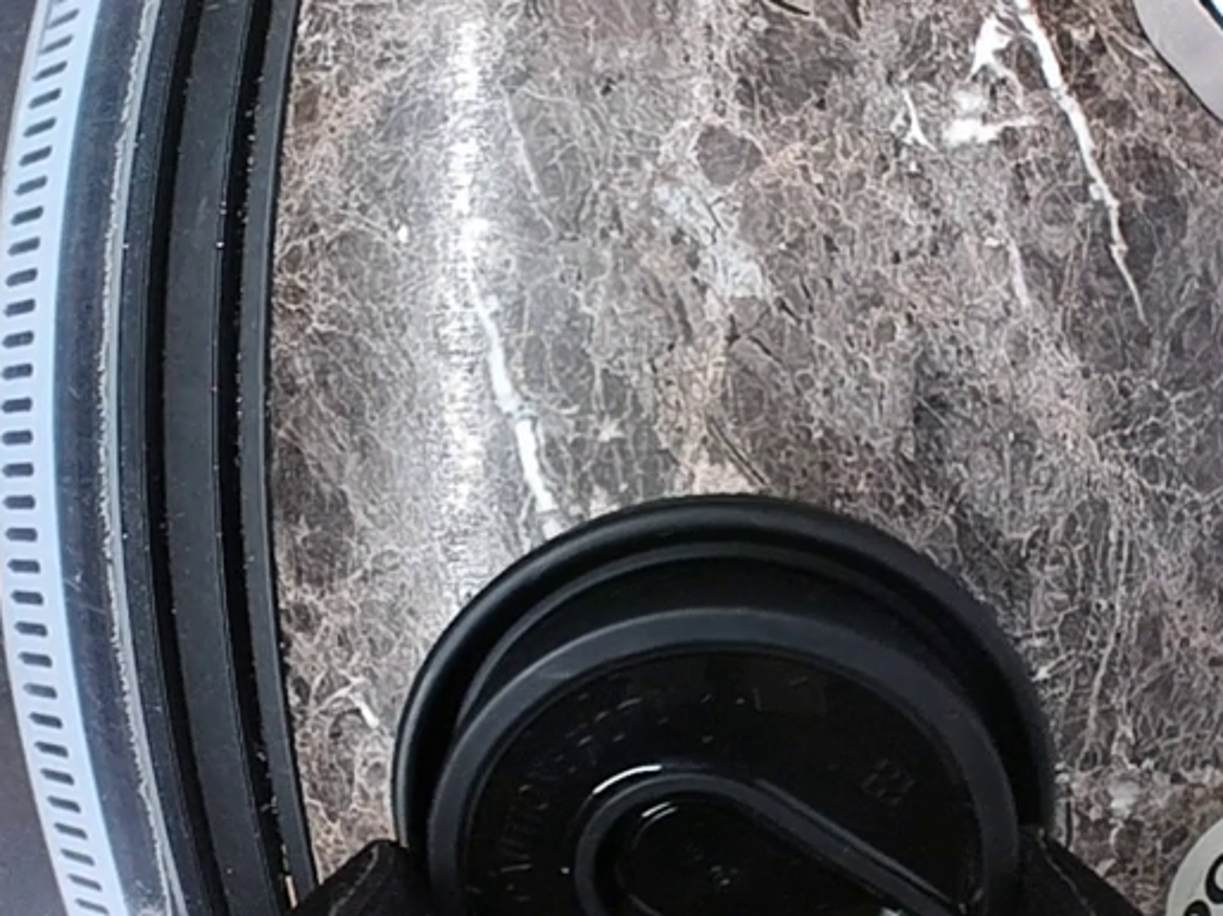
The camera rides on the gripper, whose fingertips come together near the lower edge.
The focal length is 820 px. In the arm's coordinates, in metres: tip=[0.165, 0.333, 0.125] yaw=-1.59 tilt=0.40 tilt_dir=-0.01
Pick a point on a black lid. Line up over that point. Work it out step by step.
Black lid: at (722, 736)
Where the gripper would land: (711, 890)
Offset right in the picture ≈ 0.001 m
Offset up in the picture ≈ 0.024 m
Picture right, in the arm's axes = (cos(yaw), sin(yaw)) = (cos(-1.59), sin(-1.59)) = (-0.019, -1.000)
Picture up, in the arm's axes = (-sin(yaw), cos(yaw)) = (1.000, -0.019)
Move = offset right × picture right + offset up × picture up = 0.001 × (-0.019, -1.000) + 0.024 × (1.000, -0.019) = (0.024, -0.001) m
Goal = tip + move = (0.165, 0.333) + (0.024, -0.001) = (0.189, 0.332) m
Distance to move = √(0.024² + (-0.001)²) = 0.024 m
Lined up already (within 0.02 m)? 0.024 ≥ 0.02, so no
